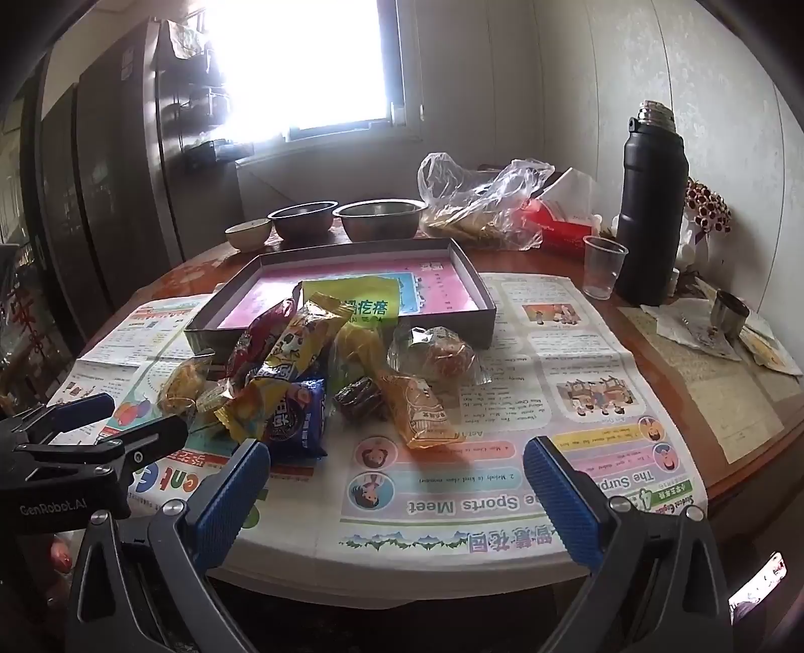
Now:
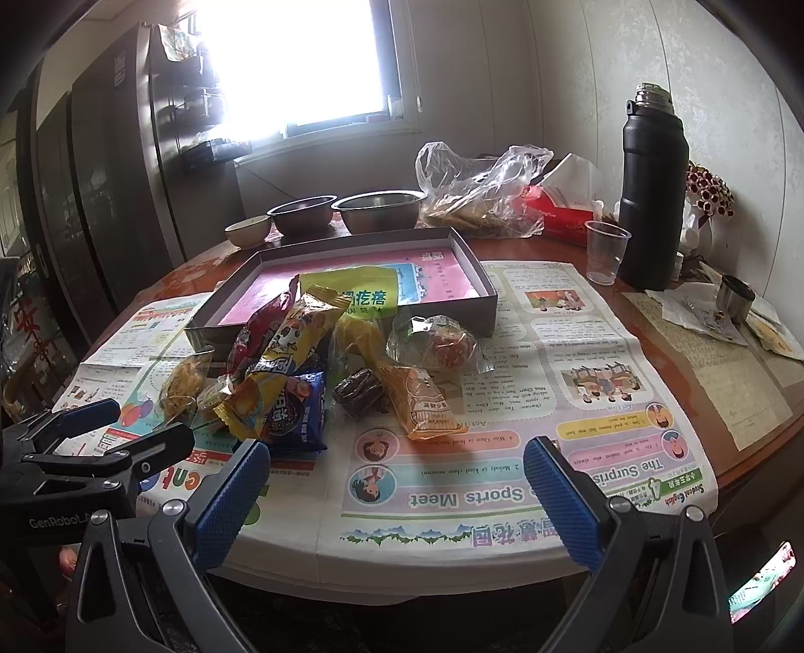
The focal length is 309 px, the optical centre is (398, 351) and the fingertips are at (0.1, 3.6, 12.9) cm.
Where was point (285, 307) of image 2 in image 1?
[287, 314]
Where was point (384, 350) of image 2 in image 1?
[385, 360]
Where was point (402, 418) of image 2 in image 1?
[401, 426]
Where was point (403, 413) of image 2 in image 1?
[402, 421]
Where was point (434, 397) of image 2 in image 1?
[433, 407]
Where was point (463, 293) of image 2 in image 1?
[461, 304]
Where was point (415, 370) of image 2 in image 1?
[414, 380]
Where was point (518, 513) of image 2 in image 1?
[513, 521]
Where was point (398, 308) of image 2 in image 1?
[399, 318]
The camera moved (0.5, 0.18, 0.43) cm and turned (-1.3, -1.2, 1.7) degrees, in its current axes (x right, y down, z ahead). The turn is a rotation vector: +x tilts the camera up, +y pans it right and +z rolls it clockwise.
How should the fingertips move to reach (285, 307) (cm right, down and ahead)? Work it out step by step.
In image 1: (287, 314)
Lens distortion: small
With the camera's turn undone = (287, 314) rotated by (1.3, 1.2, -1.7) degrees = (293, 310)
Disparity in x = 293 - 285 = 8 px, too small to triangulate
Depth by eye ≈ 21.5 cm
Right of the camera ≈ -8.4 cm
Down from the camera ≈ -3.2 cm
From the fingertips = (right, down, depth) - fingertips = (-8.4, -3.2, 21.5) - (0.1, 3.6, 12.9) = (-8.5, -6.8, 8.6) cm
Between the fingers? no
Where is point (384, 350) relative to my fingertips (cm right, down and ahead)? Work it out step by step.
In image 1: (385, 360)
Lens distortion: small
With the camera's turn undone = (385, 360) rotated by (1.3, 1.2, -1.7) degrees = (392, 353)
Disparity in x = 392 - 384 = 8 px, too small to triangulate
Depth by eye ≈ 21.8 cm
Right of the camera = (x - centre x) * depth / focal length = (384 - 398) * 21.8 / 309 = -1.0 cm
Down from the camera = (y - centre y) * depth / focal length = (350 - 351) * 21.8 / 309 = -0.1 cm
From the fingertips = (right, down, depth) - fingertips = (-1.0, -0.1, 21.8) - (0.1, 3.6, 12.9) = (-1.1, -3.7, 8.9) cm
Between the fingers? no
